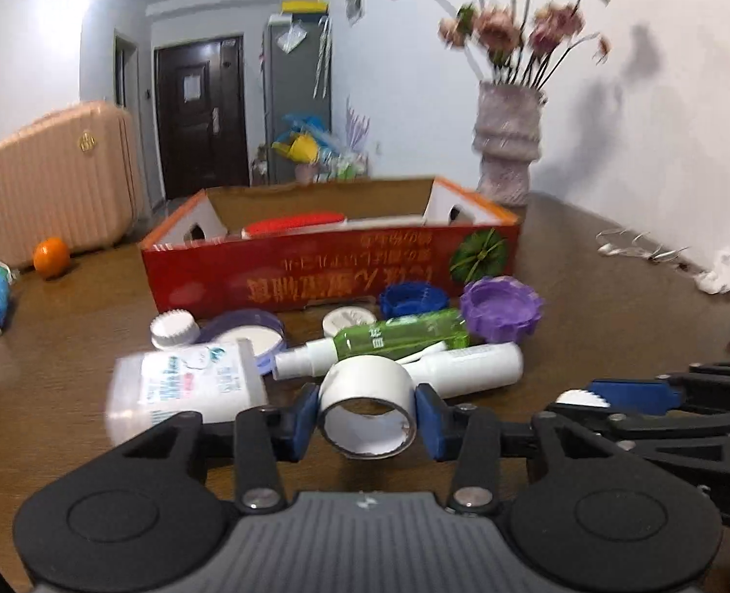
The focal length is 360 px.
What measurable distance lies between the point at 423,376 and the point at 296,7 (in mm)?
3491

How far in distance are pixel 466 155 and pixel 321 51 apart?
7.440 ft

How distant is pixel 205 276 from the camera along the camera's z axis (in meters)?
0.276

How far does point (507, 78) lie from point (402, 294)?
529mm

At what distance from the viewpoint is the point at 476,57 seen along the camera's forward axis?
0.958 metres

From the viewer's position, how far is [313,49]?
2561 mm

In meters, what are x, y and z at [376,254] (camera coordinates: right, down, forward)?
(0.010, -0.034, 0.295)

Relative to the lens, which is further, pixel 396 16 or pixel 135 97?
pixel 135 97

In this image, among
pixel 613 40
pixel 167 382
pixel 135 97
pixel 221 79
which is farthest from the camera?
pixel 221 79

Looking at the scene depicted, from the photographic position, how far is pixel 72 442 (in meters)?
0.165

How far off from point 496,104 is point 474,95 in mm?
575

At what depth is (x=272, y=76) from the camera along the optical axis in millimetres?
2580

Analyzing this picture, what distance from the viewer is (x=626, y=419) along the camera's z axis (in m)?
0.113

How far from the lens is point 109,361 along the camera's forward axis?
24.1 cm

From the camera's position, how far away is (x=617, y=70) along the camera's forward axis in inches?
19.34

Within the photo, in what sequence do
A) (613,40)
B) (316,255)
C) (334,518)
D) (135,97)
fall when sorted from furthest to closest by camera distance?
(135,97) → (613,40) → (316,255) → (334,518)

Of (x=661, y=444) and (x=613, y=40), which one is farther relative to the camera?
(x=613, y=40)

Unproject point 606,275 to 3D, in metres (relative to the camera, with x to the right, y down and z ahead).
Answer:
(0.302, -0.028, 0.382)

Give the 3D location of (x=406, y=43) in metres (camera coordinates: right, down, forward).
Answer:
(0.187, -1.166, 1.371)

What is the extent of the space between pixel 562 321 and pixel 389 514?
0.963 feet

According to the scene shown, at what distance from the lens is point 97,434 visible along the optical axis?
176 millimetres

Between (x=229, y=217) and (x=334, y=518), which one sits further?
(x=229, y=217)
